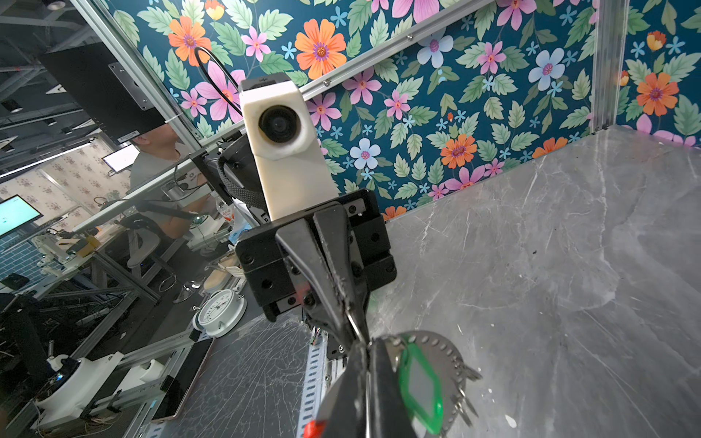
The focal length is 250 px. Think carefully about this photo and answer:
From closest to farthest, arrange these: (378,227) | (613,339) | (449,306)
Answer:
(378,227) → (613,339) → (449,306)

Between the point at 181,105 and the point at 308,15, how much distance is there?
0.38 metres

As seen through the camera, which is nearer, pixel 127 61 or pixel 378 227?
pixel 378 227

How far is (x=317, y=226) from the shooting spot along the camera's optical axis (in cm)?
15.5

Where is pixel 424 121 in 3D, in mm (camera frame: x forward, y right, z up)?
(679, 156, 232)

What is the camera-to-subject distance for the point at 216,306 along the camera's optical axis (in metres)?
0.68

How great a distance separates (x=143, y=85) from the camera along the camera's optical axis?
56.7cm

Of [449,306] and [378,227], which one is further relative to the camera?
[449,306]

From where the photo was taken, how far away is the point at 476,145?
2.362 feet

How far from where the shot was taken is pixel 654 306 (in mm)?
332

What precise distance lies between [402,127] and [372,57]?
0.18 m

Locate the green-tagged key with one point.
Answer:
(421, 387)

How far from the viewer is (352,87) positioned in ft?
2.05

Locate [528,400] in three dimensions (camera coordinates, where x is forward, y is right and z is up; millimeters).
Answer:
(316, 206, -228)

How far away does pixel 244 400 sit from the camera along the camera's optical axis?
18.93 inches

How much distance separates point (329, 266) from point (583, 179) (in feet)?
2.15

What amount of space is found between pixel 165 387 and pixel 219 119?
2.040 feet

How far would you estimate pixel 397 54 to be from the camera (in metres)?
0.59
